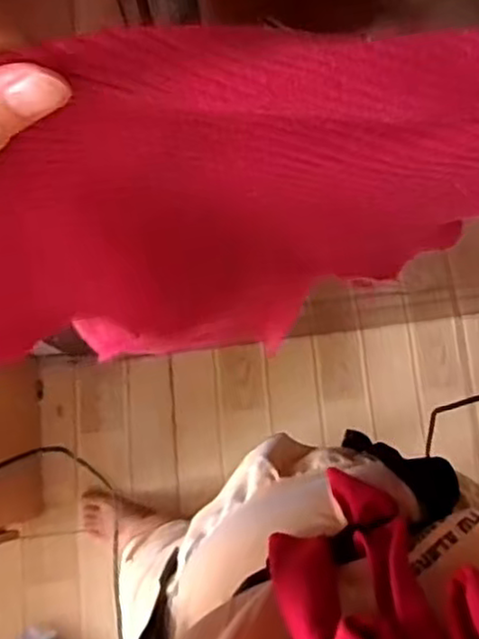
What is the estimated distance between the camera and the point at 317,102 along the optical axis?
0.21 m

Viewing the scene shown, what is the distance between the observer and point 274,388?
1.37 meters

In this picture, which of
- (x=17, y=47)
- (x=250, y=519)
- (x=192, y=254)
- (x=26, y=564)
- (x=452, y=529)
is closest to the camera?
(x=17, y=47)

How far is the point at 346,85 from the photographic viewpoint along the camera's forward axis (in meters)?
0.20

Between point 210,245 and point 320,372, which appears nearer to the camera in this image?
point 210,245

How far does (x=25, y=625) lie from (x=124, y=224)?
4.174ft

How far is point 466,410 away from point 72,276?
1197 millimetres

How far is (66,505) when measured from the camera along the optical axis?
1.35m

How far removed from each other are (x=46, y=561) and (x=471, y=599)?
121.8cm

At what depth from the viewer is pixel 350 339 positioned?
1.40 meters

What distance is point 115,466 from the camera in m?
1.36

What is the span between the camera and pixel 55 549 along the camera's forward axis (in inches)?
53.06

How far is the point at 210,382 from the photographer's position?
1.38 m

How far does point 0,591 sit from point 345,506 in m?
1.12

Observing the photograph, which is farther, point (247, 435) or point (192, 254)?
point (247, 435)

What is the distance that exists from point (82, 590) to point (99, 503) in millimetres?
158

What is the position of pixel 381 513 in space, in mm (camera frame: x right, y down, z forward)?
(81, 110, 393)

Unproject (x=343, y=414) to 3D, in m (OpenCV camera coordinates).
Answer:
(0.204, 0.185, 1.346)

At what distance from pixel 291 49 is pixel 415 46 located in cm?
3.9

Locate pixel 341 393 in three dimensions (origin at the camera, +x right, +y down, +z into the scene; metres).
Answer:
(0.203, 0.145, 1.364)

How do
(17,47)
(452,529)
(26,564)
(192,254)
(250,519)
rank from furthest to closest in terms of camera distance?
1. (26,564)
2. (250,519)
3. (452,529)
4. (192,254)
5. (17,47)

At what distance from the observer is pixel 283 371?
138.0 cm

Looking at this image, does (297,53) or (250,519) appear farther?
(250,519)
